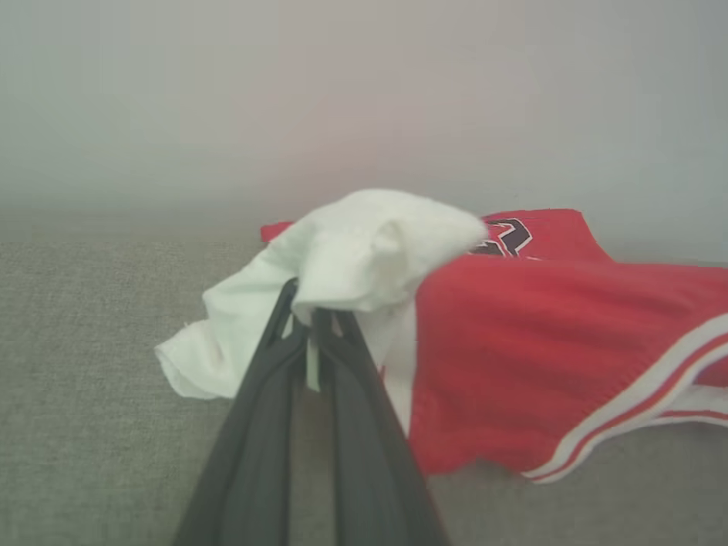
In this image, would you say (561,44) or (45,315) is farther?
(561,44)

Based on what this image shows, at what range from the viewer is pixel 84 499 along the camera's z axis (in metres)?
0.135

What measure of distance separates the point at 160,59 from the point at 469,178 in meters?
0.334

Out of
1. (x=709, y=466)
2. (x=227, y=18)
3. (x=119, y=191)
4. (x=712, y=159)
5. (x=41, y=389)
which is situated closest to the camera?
(x=41, y=389)

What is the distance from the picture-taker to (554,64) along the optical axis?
1.188ft

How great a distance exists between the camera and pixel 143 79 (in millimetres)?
313

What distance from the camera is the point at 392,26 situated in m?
0.319

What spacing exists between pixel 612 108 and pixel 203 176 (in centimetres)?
43.5

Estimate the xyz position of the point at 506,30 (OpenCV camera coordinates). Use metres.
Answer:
(0.125, -0.215, 0.335)

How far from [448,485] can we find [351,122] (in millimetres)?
318

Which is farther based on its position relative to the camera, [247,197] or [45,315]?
[247,197]

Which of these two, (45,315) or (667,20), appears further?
(667,20)

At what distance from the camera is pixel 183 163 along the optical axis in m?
0.375

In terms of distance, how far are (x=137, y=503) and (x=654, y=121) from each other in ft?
1.806

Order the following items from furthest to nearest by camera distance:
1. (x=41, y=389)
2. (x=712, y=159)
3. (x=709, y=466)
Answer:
(x=712, y=159) > (x=709, y=466) > (x=41, y=389)

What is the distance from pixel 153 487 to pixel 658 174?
0.583 meters

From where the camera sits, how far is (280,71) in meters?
0.329

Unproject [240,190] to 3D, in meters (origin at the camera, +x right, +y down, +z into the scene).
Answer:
(-0.137, -0.092, 0.406)

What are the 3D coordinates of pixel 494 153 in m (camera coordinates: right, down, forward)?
(0.141, -0.130, 0.421)

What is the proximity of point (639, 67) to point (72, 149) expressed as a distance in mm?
569

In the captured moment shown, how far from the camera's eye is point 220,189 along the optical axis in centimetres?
40.1

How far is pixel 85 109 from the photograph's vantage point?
0.323 meters

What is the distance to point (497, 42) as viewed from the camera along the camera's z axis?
341mm
